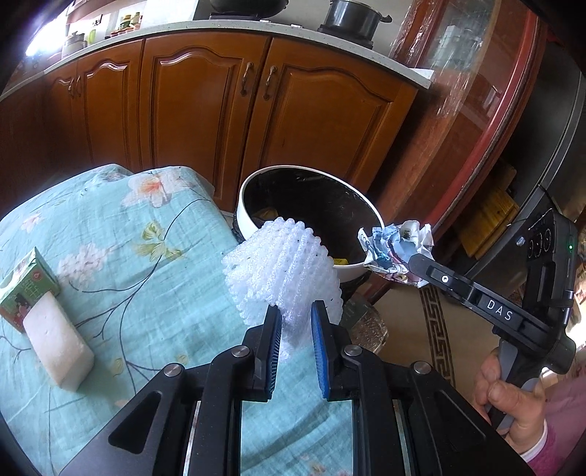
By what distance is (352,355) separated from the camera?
0.07m

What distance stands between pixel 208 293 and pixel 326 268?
0.355 ft

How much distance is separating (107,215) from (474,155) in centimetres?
61.7

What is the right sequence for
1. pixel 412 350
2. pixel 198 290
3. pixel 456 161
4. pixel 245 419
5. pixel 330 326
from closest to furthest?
pixel 330 326, pixel 245 419, pixel 198 290, pixel 456 161, pixel 412 350

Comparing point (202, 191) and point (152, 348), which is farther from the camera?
point (202, 191)

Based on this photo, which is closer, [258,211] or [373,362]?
[373,362]

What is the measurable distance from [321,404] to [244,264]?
12.2 centimetres

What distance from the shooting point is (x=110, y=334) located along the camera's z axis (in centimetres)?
13.3

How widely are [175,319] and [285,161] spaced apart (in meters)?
0.65

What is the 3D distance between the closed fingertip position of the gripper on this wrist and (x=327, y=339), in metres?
0.05

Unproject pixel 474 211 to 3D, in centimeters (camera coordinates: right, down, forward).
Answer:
(82.6, -18.4, 80.4)

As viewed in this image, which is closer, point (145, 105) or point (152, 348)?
point (152, 348)

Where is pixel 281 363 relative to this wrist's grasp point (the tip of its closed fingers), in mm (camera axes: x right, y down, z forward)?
(-12, 55, 34)

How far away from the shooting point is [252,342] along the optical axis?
0.08 m

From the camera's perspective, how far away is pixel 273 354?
3.10 inches

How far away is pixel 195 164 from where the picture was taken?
72.7 cm

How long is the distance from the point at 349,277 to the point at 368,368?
17.7 cm

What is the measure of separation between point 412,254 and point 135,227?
0.29 metres

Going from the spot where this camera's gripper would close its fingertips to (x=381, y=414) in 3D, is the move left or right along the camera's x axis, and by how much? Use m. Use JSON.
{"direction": "right", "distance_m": 0.023}

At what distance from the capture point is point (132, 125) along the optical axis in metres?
0.59

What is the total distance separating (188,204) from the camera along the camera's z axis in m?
0.25

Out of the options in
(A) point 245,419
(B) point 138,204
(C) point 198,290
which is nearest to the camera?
(A) point 245,419

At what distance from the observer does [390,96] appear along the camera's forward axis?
50.6 centimetres

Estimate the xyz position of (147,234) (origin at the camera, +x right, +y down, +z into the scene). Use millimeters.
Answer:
(-165, -19, 210)

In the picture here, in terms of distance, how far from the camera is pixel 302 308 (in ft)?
0.41

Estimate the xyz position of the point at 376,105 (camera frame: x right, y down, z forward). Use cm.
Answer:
(23.6, -43.0, 53.8)

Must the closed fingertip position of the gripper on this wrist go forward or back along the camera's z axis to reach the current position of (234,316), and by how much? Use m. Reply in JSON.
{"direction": "forward", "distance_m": 0.050}
